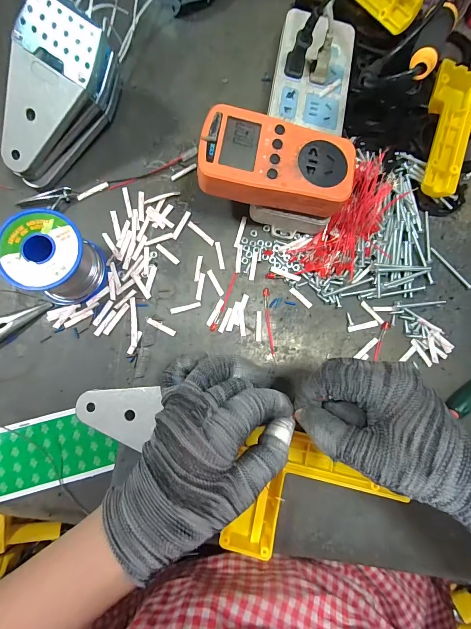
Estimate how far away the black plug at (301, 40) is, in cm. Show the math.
Opposite edges: (321, 2), (296, 79)
Real size ≈ 7.4 cm
Apparent size = √((321 - 296)² + (79 - 2)²) = 81 px
Focal length ≈ 320 px
Depth = focal length × real size / apparent size = 320 × 7.4 / 81 = 29.2 cm
